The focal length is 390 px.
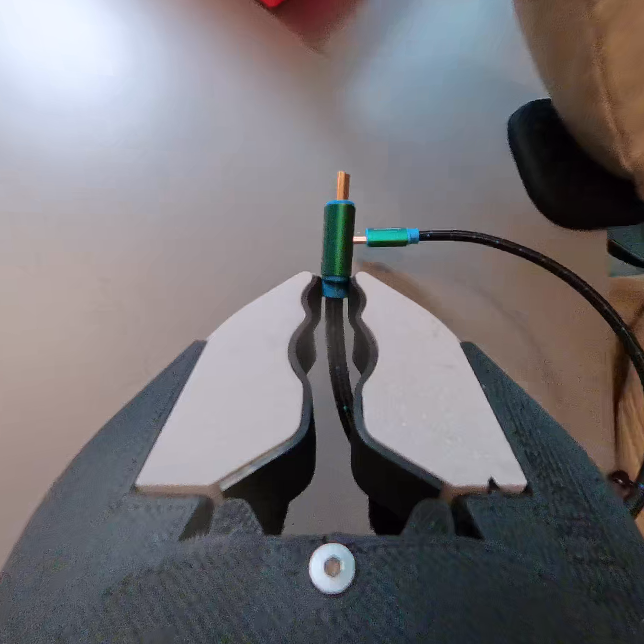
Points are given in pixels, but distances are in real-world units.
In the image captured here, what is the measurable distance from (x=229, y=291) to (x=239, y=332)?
133mm

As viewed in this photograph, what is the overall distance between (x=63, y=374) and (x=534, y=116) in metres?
0.399

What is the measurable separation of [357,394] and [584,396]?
0.948 feet

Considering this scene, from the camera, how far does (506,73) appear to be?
13.95 inches

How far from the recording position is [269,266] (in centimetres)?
23.7

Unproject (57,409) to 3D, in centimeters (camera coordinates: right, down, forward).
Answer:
(-12.4, 4.1, 18.8)

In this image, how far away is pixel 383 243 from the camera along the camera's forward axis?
0.231 metres

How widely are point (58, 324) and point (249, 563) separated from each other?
0.622ft

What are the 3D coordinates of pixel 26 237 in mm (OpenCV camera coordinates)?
(-150, -44, 199)

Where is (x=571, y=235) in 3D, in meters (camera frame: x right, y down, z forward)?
(0.221, -0.077, 0.330)

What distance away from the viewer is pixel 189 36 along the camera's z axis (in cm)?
25.5

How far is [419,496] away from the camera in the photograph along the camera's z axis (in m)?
0.067

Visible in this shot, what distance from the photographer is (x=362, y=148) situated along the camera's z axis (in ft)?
0.917

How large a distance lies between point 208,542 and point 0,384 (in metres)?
0.184

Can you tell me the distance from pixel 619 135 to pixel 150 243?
348 mm

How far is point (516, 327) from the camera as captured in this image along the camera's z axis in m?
0.287

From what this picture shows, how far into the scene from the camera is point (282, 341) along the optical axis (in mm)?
96

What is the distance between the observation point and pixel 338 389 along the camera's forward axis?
13.8 cm
